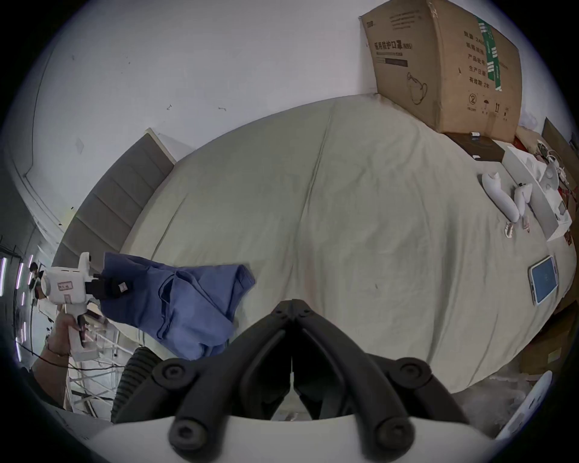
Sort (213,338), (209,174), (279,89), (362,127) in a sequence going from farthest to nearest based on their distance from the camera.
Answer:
(279,89) → (209,174) → (362,127) → (213,338)

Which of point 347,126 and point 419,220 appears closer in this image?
point 419,220

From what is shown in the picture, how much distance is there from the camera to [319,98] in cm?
78.3

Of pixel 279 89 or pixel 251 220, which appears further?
pixel 279 89

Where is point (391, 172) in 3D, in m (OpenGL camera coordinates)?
(0.217, 0.125, -0.307)

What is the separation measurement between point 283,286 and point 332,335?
0.19 metres

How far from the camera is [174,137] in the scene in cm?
95.7

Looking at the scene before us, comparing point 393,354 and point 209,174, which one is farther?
point 209,174

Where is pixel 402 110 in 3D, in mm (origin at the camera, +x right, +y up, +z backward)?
(461, 497, -482)

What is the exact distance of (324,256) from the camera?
0.843 ft

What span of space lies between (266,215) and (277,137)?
0.40 m

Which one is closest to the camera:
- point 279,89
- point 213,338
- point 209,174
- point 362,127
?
point 213,338

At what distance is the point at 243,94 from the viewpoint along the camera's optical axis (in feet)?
2.53

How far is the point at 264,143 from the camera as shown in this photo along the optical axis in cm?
58.5

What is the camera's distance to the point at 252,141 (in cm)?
65.3

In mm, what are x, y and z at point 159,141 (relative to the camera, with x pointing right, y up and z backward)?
(-1002, 695, -951)

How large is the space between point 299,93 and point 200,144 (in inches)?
30.10

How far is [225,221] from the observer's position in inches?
15.34

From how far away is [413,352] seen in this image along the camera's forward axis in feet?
0.45

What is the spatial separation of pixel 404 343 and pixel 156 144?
5.238 feet

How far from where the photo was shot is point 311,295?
0.23 m

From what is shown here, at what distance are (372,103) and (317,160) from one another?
55.0cm

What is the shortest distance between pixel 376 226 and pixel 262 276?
0.20 metres
